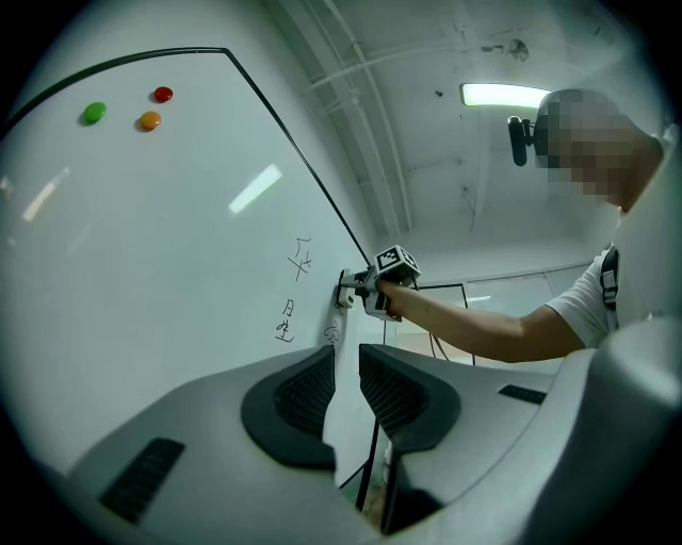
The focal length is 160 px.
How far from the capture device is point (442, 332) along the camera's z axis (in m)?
0.253

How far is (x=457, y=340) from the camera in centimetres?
23.5

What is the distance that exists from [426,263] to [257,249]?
2.337 m

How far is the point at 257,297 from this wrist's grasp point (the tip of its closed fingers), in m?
0.180

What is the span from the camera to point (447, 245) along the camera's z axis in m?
2.164

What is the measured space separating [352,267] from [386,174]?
195.5 centimetres

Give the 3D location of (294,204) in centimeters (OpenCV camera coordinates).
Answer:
(-10.5, -13.8, 32.7)

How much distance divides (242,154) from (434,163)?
2.355 meters

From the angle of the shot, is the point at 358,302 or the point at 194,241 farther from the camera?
the point at 358,302

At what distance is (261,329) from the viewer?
22.1 cm

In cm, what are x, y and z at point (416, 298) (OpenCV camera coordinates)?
(14.2, 5.9, 29.5)

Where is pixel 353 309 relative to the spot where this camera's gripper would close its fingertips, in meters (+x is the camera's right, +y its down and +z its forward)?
(0.025, 0.081, 0.408)

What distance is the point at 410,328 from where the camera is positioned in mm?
2111

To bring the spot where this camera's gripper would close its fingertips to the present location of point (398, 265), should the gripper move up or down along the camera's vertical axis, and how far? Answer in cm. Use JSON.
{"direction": "up", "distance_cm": 5.9}

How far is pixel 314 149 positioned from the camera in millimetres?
1077

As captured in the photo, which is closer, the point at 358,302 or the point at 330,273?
the point at 330,273

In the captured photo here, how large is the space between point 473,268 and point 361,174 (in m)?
2.002

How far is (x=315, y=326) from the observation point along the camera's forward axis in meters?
0.338

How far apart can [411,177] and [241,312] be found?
245.1 centimetres

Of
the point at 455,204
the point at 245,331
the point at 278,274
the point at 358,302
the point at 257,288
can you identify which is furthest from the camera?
the point at 455,204

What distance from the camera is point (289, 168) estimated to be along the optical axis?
0.320m

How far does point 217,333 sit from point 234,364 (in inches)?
1.94

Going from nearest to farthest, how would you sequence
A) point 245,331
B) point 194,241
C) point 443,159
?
point 194,241
point 245,331
point 443,159

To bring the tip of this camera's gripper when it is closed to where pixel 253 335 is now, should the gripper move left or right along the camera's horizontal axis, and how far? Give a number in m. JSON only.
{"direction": "left", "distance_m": 0.139}

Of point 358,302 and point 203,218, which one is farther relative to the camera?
point 358,302

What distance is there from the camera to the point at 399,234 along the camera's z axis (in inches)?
98.28

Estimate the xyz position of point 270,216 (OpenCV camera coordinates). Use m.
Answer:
(-0.130, -0.093, 0.265)
